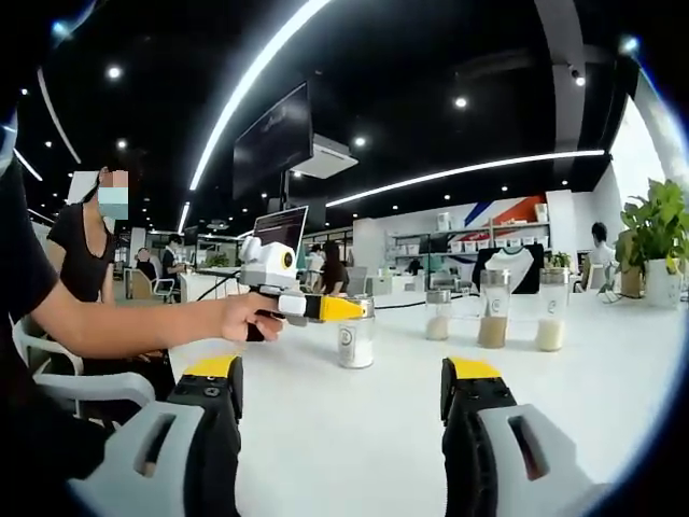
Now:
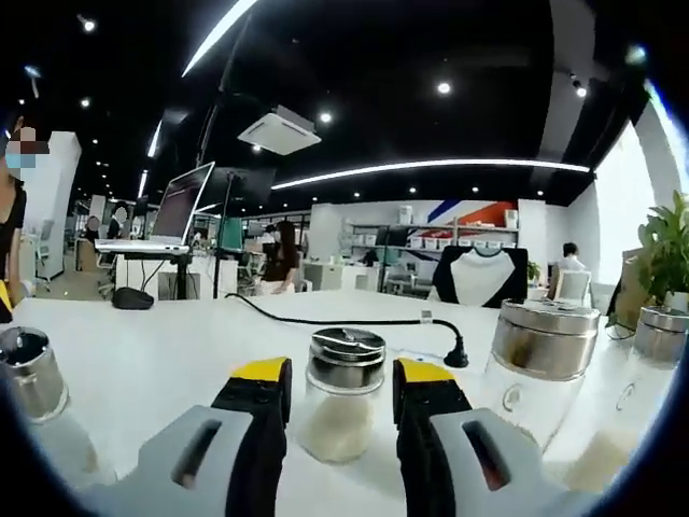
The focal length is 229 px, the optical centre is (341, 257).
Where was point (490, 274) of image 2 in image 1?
[516, 268]
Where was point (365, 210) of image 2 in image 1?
[405, 221]
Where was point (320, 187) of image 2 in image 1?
[360, 204]
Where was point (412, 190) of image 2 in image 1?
[447, 196]
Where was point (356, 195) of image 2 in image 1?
[395, 208]
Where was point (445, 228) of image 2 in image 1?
[481, 230]
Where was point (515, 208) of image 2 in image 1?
[543, 201]
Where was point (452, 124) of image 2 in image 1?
[474, 131]
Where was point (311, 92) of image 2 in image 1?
[342, 118]
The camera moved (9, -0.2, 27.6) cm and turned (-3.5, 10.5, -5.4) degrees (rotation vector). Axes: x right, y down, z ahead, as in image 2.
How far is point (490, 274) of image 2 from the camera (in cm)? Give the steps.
In image 1: (516, 268)
Lens distortion: too large to triangulate
Estimated depth ~ 80.7 cm
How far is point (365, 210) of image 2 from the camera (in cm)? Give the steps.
In image 1: (405, 221)
Lens distortion: small
Without the rotation = (405, 221) rotated by (3.5, -10.5, 5.4) degrees = (366, 212)
Parallax in y = 212 - 210 = 2 px, too small to triangulate
Estimated depth ~ 566.1 cm
